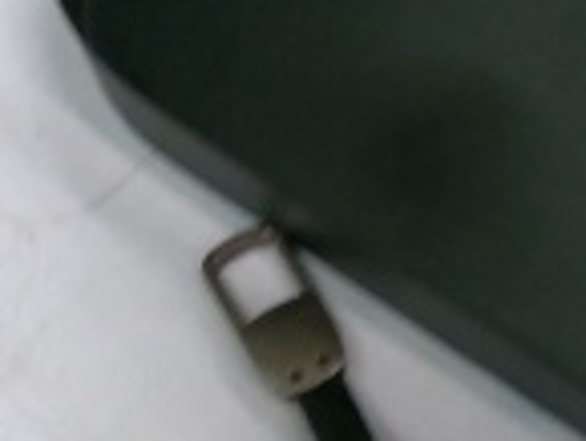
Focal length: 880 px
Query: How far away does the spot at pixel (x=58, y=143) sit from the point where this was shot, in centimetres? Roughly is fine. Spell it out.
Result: twenty-three centimetres
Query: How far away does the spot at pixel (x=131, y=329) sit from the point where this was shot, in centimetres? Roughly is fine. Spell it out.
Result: twenty-one centimetres
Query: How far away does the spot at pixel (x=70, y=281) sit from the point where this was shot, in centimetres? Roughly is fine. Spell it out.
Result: twenty-one centimetres
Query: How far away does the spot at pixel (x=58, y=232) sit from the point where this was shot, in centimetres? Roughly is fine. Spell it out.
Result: twenty-two centimetres
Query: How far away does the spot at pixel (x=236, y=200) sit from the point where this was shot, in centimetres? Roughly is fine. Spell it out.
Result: twenty-one centimetres
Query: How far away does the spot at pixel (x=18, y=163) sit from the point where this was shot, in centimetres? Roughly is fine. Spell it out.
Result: twenty-three centimetres
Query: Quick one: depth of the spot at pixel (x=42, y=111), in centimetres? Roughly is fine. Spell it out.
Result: twenty-four centimetres
